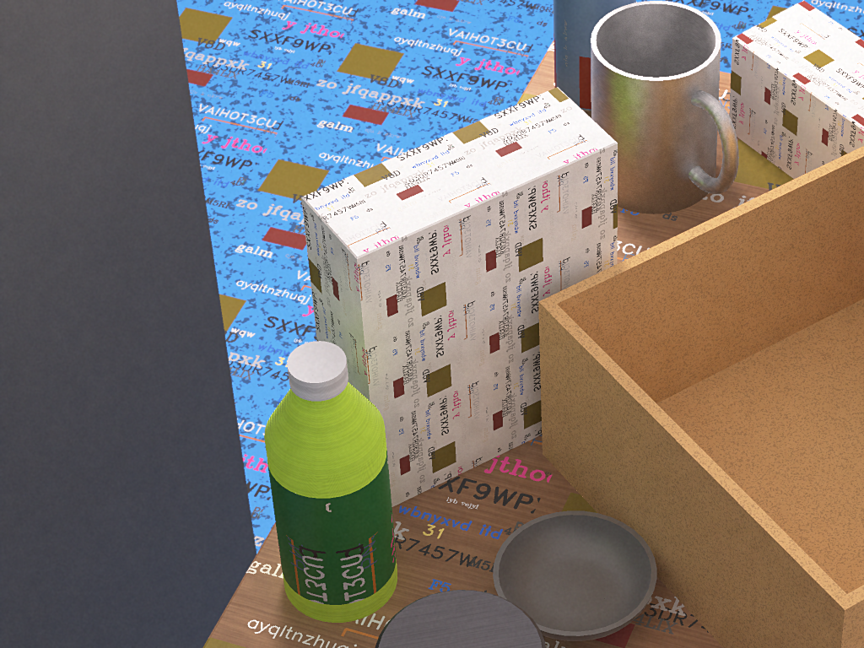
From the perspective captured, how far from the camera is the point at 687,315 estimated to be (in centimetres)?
145.5

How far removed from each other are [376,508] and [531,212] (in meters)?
0.176

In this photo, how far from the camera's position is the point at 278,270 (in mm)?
2796

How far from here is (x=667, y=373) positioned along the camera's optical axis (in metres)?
1.477

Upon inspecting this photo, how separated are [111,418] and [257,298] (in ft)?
2.753

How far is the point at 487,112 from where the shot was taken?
9.753 feet

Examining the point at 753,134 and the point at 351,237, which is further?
the point at 753,134

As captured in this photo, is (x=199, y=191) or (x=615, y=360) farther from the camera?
(x=199, y=191)

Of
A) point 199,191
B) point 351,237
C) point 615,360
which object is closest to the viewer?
point 351,237

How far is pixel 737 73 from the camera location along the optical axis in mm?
1626

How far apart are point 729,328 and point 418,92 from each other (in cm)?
155.6

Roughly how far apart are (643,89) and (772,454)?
0.241 metres

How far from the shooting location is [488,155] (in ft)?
4.458

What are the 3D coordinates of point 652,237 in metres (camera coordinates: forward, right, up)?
(1.596, 0.137, 0.054)

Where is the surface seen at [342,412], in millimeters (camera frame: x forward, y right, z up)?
(1300, -45, -45)

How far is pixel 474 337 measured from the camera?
1394mm

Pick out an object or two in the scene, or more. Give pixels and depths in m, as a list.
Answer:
- mug (662, 109): 1.552 m
- bowl (576, 574): 1.398 m

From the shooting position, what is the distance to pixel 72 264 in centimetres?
181.0
